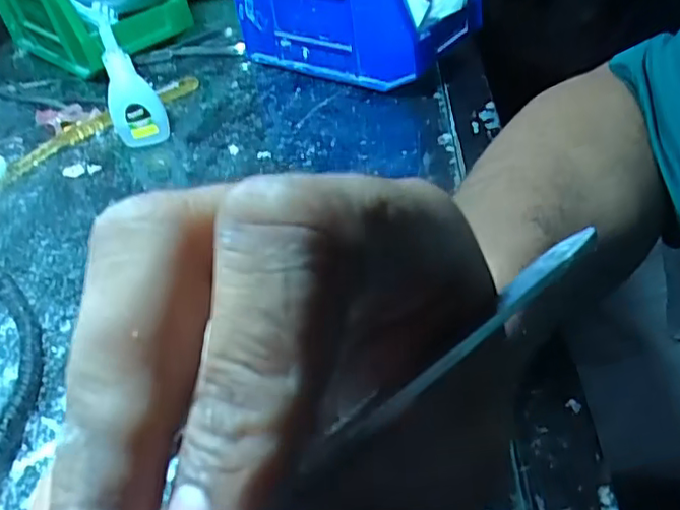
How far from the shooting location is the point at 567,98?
0.311m

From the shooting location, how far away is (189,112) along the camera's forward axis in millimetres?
485

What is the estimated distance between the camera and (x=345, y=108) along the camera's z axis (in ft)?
1.501

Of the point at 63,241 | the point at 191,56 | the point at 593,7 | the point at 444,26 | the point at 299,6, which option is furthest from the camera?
the point at 593,7

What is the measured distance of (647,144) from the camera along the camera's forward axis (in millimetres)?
289

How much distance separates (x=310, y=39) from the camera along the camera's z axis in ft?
1.554

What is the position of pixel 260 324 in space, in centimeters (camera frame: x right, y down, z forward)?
(-1.0, 0.9, 8.0)

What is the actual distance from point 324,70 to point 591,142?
0.255 m

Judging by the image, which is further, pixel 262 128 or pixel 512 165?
pixel 262 128

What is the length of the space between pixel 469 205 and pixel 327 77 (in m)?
0.277

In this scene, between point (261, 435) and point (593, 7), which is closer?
point (261, 435)

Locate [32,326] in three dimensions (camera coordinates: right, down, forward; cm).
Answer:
(-15.2, 3.5, 31.7)

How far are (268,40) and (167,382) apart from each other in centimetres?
46.4

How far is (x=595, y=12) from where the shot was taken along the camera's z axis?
758 millimetres

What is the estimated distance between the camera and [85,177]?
42.8cm

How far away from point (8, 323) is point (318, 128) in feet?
0.734

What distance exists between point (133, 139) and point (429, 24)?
8.60 inches

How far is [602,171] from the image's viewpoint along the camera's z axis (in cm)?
27.0

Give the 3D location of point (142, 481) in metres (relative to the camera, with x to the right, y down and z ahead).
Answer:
(-0.025, 0.028, 0.079)

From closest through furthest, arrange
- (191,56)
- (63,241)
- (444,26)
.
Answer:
(63,241) → (444,26) → (191,56)

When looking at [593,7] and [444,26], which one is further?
[593,7]

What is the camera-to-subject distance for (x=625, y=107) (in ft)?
0.979

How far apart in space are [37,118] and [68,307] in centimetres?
21.9
